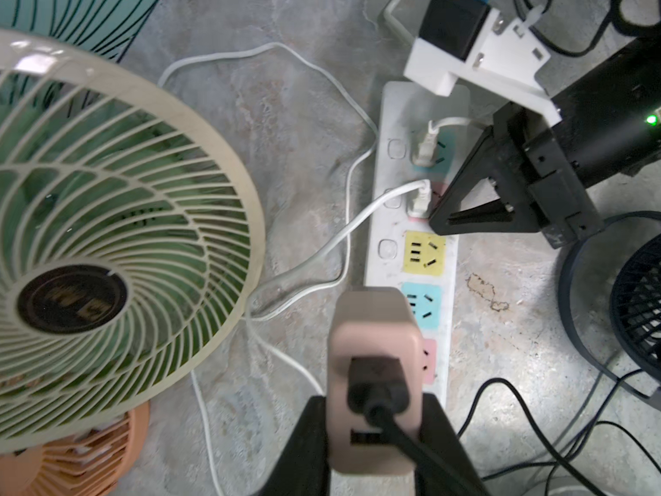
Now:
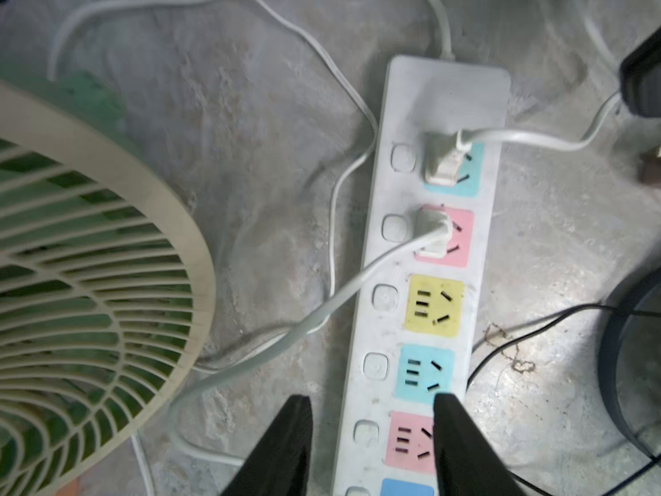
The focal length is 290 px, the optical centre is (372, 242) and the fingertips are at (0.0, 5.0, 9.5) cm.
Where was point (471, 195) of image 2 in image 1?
[446, 171]
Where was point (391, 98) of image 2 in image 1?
[385, 110]
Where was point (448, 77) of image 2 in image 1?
[425, 93]
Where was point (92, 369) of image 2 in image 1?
[189, 289]
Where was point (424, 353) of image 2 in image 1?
[419, 288]
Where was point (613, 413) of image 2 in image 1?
[572, 336]
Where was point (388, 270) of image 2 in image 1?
[389, 228]
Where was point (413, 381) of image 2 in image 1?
[412, 311]
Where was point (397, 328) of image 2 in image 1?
[398, 271]
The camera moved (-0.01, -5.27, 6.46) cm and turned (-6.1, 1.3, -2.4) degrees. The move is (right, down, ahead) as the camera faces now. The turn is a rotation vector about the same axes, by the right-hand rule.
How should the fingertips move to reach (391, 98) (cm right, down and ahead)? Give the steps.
Same point in image 1: (385, 110)
Lens distortion: small, but non-square pixels can throw off triangulation
Estimated depth ≈ 17.7 cm
Right of the camera ≈ 1.2 cm
Down from the camera ≈ -8.2 cm
From the fingertips = (right, down, depth) - fingertips = (1.2, -8.2, 17.7) - (0.0, 5.0, 9.5) = (1.2, -13.2, 8.2) cm
Would closing now pinch that exact spot? no
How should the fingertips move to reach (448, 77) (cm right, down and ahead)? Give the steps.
Same point in image 1: (425, 93)
Lens distortion: small, but non-square pixels can throw off triangulation
Estimated depth ≈ 17.5 cm
Right of the camera ≈ 4.6 cm
Down from the camera ≈ -9.3 cm
From the fingertips = (right, down, depth) - fingertips = (4.6, -9.3, 17.5) - (0.0, 5.0, 9.5) = (4.6, -14.3, 8.0) cm
Would closing now pinch that exact spot? no
